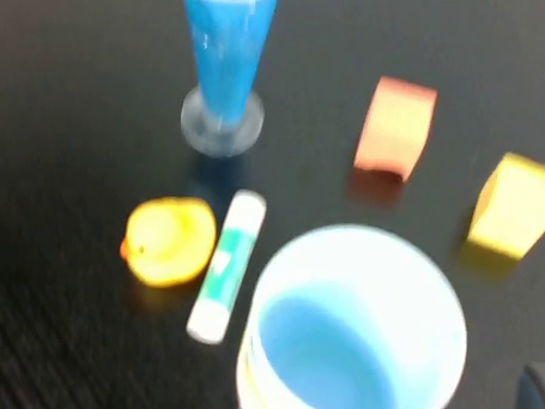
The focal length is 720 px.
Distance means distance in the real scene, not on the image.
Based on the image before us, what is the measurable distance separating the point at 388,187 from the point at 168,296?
0.16 m

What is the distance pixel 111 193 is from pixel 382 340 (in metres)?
0.20

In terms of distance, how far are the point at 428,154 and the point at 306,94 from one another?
0.09 metres

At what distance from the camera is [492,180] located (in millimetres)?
452

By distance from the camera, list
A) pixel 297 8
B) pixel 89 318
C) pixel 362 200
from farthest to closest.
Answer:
pixel 297 8
pixel 362 200
pixel 89 318

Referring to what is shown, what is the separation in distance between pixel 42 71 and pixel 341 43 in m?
0.21

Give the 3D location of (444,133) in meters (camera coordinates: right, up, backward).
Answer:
(0.118, 0.048, -0.495)

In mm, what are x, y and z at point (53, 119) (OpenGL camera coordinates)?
(-137, 53, -455)

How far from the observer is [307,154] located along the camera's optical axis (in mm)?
469

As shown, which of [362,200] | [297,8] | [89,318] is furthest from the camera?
[297,8]

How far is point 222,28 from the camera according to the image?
359 mm

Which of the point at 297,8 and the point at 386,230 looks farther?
the point at 297,8

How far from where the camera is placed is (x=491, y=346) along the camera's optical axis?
41.7cm

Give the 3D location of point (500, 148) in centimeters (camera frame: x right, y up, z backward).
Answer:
(15.5, 3.8, -49.6)

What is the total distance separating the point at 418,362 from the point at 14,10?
36.5 centimetres

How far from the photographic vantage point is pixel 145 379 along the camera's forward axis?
14.74 inches

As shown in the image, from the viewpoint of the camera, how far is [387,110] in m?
0.45

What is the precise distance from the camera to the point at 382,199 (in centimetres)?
46.0

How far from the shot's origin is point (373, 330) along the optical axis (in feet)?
1.06

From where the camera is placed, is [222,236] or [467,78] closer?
[222,236]

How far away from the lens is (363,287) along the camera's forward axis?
0.31m

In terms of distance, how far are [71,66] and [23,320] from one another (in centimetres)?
17.8
